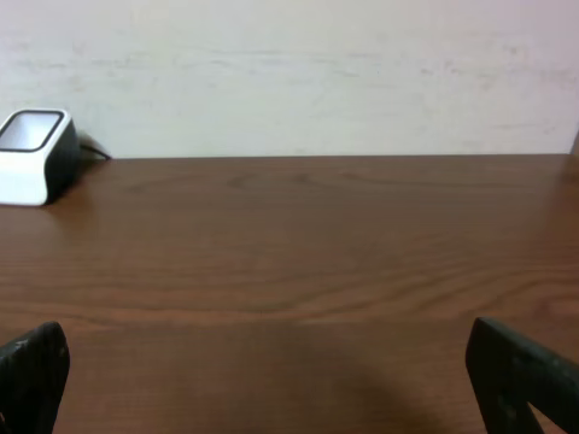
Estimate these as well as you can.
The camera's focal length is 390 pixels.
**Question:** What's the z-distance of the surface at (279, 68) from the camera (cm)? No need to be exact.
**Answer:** 54 centimeters.

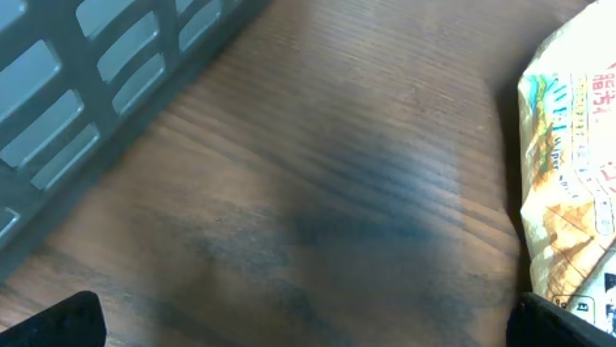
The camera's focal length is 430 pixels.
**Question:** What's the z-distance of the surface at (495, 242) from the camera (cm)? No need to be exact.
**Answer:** 20 centimeters.

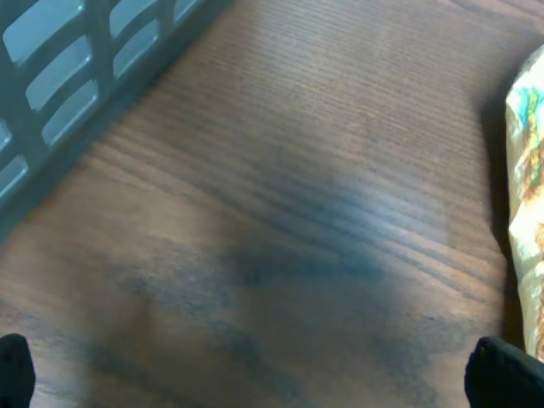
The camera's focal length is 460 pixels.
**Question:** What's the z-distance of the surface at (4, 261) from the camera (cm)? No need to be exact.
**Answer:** 18 centimeters.

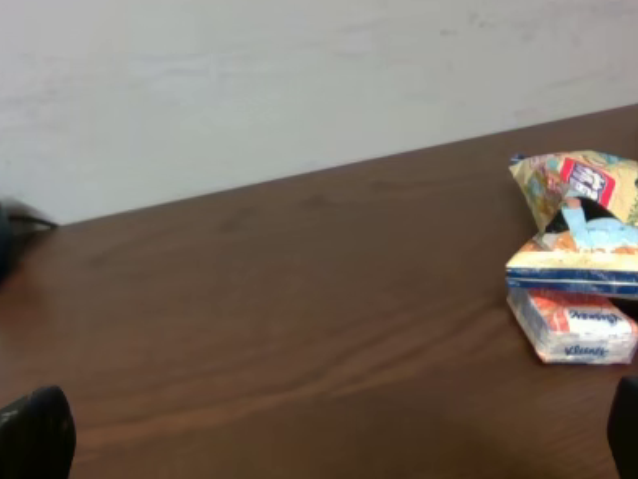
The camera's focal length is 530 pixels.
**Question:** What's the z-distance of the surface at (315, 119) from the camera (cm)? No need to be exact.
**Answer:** 60 centimeters.

